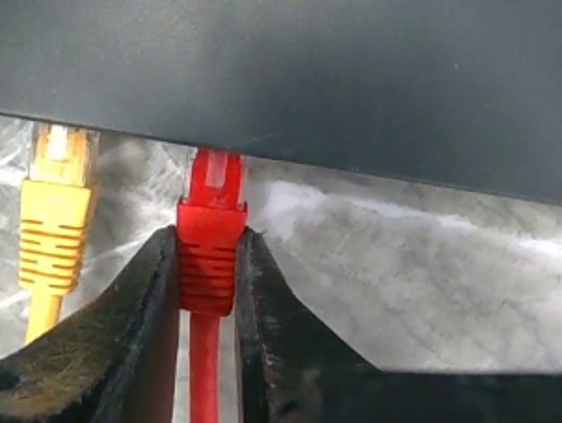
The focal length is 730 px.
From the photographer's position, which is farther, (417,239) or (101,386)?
(417,239)

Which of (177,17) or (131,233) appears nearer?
(177,17)

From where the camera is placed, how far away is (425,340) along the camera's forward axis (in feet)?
0.552

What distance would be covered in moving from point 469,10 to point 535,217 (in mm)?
57

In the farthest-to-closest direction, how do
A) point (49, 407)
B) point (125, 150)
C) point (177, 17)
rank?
point (125, 150) → point (177, 17) → point (49, 407)

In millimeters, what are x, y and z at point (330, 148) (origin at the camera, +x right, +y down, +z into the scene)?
(9, -11, 130)

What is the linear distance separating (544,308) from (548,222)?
0.019 meters

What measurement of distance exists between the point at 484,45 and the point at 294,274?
66 millimetres

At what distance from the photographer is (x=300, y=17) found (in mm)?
121

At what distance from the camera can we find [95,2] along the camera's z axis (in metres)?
0.118

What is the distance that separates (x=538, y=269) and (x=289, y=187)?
0.057 m

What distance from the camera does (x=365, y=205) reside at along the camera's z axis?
0.161 m

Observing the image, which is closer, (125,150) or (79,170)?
(79,170)

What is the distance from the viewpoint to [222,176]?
137 mm

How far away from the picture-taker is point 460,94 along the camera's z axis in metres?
0.127

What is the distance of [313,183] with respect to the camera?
0.525 feet

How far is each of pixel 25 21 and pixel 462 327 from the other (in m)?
0.112

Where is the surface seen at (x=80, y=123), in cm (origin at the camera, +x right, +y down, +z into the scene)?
(-3.5, -1.5, 12.4)

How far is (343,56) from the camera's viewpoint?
4.87 inches

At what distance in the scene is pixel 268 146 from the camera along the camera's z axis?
0.419 ft

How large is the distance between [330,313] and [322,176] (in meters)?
0.031

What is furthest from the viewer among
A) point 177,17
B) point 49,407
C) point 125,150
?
point 125,150

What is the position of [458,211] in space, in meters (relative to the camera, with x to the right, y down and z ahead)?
(0.038, 0.000, 0.161)
